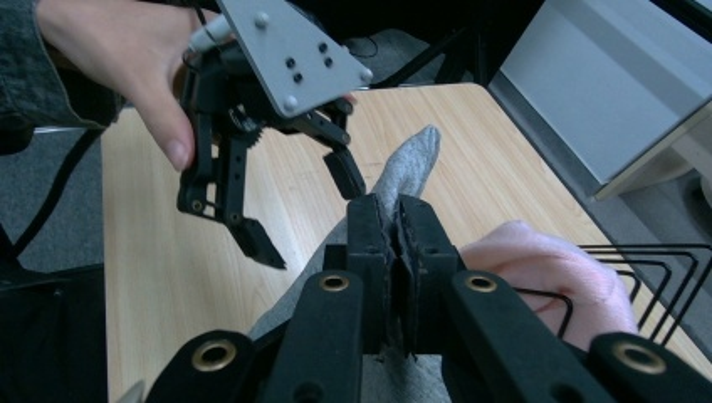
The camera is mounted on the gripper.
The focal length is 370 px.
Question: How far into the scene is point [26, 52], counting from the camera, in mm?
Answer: approximately 197 millimeters

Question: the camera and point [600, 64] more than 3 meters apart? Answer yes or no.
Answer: no

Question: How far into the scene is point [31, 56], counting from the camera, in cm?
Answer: approximately 19.8 centimeters

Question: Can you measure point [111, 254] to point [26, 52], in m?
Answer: approximately 0.211 meters

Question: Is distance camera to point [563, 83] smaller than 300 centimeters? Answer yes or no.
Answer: yes

